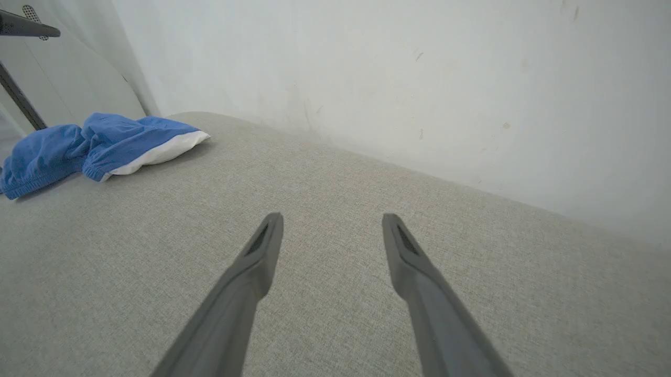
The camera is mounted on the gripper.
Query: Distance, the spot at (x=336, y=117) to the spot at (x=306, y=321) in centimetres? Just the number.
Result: 44.5
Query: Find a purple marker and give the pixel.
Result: Not found.
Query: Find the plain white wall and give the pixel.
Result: (x=419, y=78)
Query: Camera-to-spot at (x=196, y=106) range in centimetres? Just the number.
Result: 83.9
